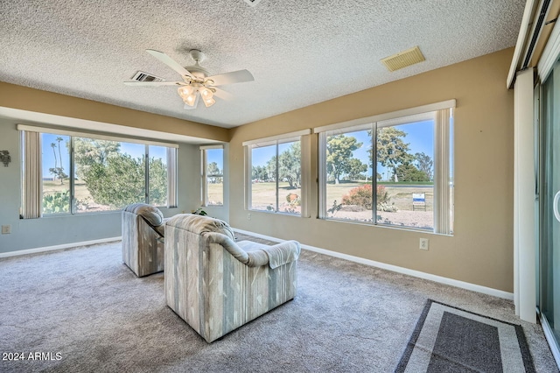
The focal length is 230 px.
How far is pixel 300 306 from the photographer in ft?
7.43

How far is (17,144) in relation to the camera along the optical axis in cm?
383

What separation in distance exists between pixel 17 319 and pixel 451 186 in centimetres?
448

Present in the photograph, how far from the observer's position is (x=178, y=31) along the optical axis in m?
2.03

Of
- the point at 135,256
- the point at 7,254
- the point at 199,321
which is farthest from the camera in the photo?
the point at 7,254

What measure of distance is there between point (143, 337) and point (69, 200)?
394 cm

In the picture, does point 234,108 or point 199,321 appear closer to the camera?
point 199,321

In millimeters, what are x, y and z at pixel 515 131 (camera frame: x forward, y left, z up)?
(2086, -2127, 493)

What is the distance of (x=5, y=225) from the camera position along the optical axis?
374cm

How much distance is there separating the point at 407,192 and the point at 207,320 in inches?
108

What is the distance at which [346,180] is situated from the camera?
12.1ft

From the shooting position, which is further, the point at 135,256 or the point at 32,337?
the point at 135,256

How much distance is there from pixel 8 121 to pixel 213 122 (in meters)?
3.25

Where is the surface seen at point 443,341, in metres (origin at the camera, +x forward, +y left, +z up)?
(1.73, -1.22, -1.16)

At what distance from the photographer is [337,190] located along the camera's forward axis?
12.5ft

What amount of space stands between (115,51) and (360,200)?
3497 millimetres

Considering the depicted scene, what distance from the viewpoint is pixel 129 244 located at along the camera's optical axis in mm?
3129

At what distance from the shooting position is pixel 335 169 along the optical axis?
3.83 m

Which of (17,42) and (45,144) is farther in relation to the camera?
(45,144)

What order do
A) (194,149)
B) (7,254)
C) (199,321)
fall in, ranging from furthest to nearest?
(194,149) → (7,254) → (199,321)

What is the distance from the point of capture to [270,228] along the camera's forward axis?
15.6ft

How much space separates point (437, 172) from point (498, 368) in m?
1.91

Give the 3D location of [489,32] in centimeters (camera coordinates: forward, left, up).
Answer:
(210, -190, 139)
